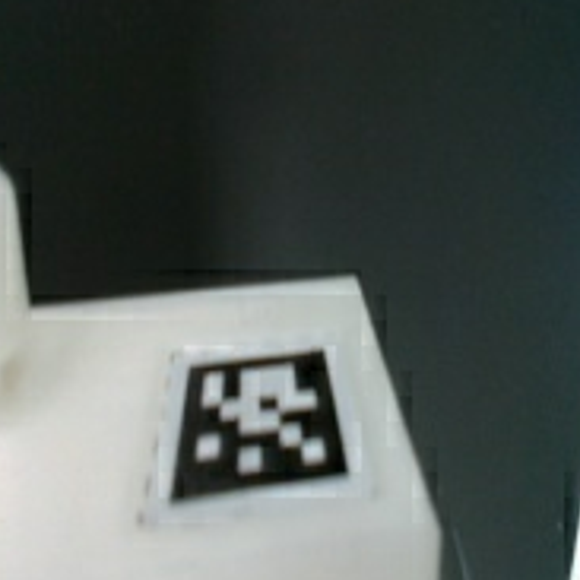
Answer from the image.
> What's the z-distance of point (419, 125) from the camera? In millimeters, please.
Roughly 140 mm.
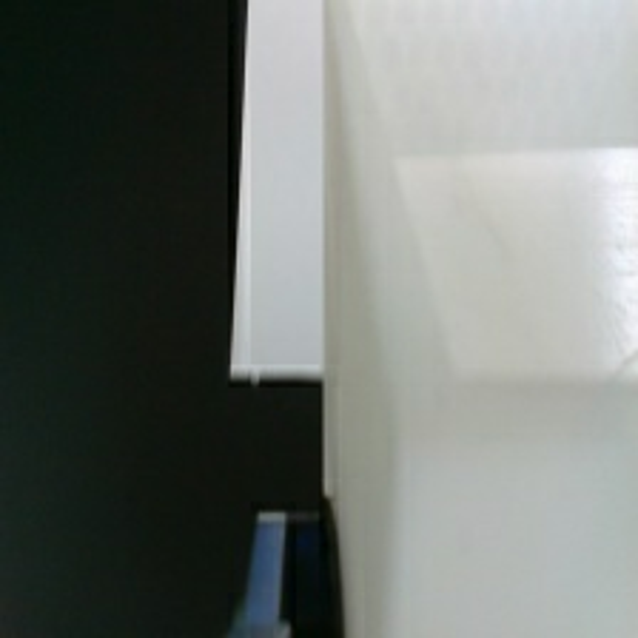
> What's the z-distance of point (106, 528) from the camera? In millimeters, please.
Roughly 196 mm.
